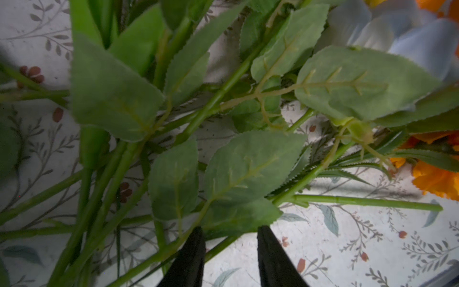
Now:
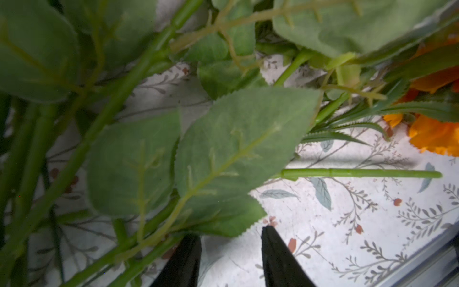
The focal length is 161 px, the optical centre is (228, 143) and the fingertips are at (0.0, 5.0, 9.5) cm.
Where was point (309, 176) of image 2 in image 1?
[318, 202]
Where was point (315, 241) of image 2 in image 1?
[322, 264]
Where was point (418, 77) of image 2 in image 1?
[416, 133]
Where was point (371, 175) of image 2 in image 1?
[374, 204]
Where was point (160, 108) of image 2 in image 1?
[198, 139]
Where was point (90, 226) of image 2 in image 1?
[137, 231]
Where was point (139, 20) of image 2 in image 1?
[193, 77]
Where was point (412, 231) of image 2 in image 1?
[417, 264]
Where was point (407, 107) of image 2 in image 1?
[407, 153]
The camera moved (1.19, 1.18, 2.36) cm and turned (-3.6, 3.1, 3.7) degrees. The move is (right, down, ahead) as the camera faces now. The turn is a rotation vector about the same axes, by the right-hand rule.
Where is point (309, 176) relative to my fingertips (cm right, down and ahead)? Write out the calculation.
Same point in image 1: (318, 202)
Lens distortion: small, but non-square pixels can throw off triangulation
Depth by eye ≈ 11.4 cm
Right of the camera = (x − centre x) × depth / focal length = (309 − 228) × 11.4 / 161 = 5.7 cm
Down from the camera = (y − centre y) × depth / focal length = (176 − 143) × 11.4 / 161 = 2.3 cm
From the fingertips = (right, down, depth) − fingertips = (5.7, 2.3, 11.4) − (0.0, 5.0, 9.5) = (5.7, -2.7, 1.9) cm
Between the fingers? no
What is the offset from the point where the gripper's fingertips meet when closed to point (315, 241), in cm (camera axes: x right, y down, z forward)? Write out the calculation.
Same point in image 1: (322, 264)
Lens distortion: small
Without the rotation = (322, 264) rotated by (3.6, -3.1, -3.7) degrees = (314, 240)
Disparity in x = 314 − 315 = -1 px, too small to triangulate
Depth by eye ≈ 12.4 cm
Right of the camera ≈ 6.7 cm
Down from the camera ≈ 7.1 cm
From the fingertips = (right, down, depth) − fingertips = (6.7, 7.1, 12.4) − (0.0, 5.0, 9.5) = (6.7, 2.1, 2.9) cm
Between the fingers? no
